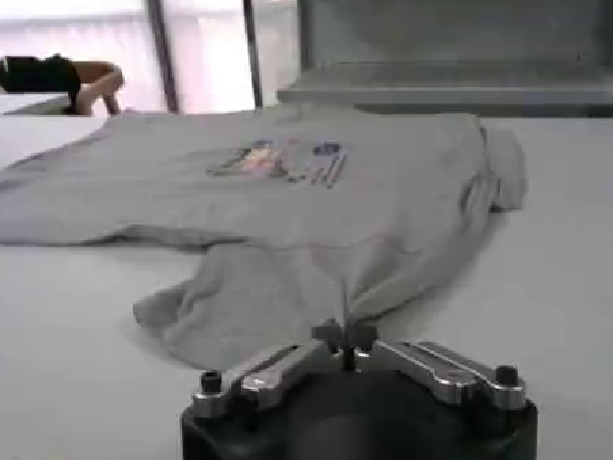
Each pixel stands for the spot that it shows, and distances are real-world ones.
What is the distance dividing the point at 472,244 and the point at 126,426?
0.801 ft

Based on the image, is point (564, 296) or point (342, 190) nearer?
point (564, 296)

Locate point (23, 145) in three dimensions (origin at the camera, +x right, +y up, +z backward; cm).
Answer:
(-39.4, 11.7, -64.9)

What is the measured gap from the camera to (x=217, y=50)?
1.854 meters

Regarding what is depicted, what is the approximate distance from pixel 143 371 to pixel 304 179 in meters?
0.265

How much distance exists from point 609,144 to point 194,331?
19.73 inches

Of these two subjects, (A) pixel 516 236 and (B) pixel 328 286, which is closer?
(B) pixel 328 286

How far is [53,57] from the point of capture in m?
1.912

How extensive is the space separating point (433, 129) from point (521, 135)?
0.361 feet

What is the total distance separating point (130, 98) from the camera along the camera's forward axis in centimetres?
209.4

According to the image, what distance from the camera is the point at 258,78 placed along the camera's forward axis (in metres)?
1.134

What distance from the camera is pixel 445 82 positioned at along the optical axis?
46.31 inches

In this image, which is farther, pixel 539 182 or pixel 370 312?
pixel 539 182

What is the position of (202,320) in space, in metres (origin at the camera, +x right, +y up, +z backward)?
(-0.059, -0.052, -0.260)

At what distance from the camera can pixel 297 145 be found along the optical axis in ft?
1.838

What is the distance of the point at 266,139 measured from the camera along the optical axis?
0.594 m

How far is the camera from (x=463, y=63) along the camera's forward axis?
4.485ft

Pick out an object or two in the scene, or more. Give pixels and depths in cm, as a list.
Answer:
- shirt (259, 299): 27.4 cm
